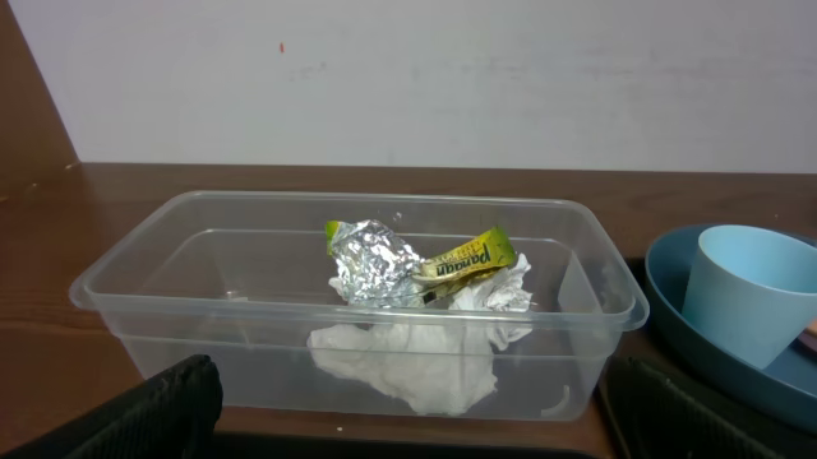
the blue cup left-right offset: 8.2 in right
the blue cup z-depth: 9.8 in
